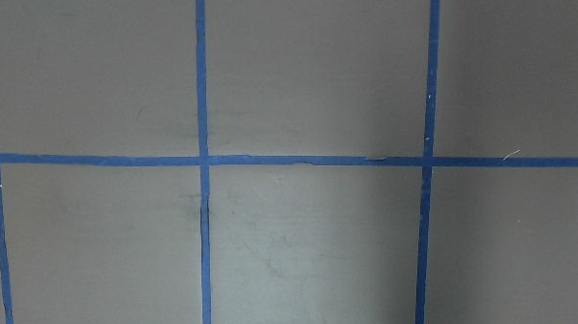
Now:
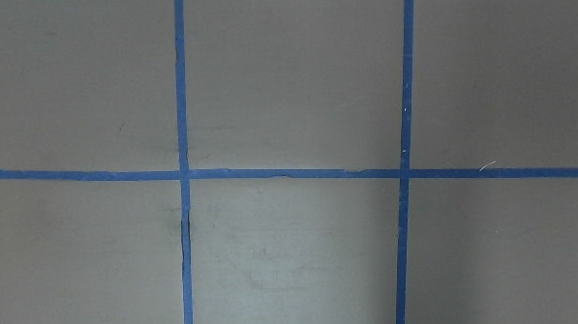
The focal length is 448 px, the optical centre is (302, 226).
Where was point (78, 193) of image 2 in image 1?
[96, 178]
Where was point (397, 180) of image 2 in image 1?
[420, 168]
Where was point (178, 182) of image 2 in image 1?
[198, 168]
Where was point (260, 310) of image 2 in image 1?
[279, 298]
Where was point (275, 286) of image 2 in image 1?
[294, 274]
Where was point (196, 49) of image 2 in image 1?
[217, 32]
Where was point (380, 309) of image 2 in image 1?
[399, 297]
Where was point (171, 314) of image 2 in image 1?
[189, 301]
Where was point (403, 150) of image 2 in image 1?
[426, 138]
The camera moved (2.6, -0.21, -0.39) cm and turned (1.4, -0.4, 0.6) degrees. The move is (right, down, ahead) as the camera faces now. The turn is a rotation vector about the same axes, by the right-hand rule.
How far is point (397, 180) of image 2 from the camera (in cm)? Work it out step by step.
Same point in image 1: (420, 168)
Lens distortion: small
Corrected for the turn = (420, 168) rotated by (-1.4, 0.4, -0.6) degrees = (422, 178)
Disparity in x = 422 - 397 = 25 px
Pixels from centre = 422 - 302 = 120 px
Depth = (focal length × move right - pixels from centre × move ahead) / disparity = (448 × 2.6 - 120 × (-0.39)) / 25 = (1164.8 - (-46.8)) / 25 = 1211.6 / 25 = 48.5 cm
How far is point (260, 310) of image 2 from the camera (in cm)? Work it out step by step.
Same point in image 1: (279, 298)
Lens distortion: small
Corrected for the turn = (279, 298) rotated by (-1.4, 0.4, -0.6) degrees = (283, 309)
Disparity in x = 283 - 260 = 23 px
Pixels from centre = 283 - 302 = -19 px
Depth = (focal length × move right - pixels from centre × move ahead) / disparity = (448 × 2.6 - (-19) × (-0.39)) / 23 = (1164.8 - 7.41) / 23 = 1157.39 / 23 = 50.3 cm
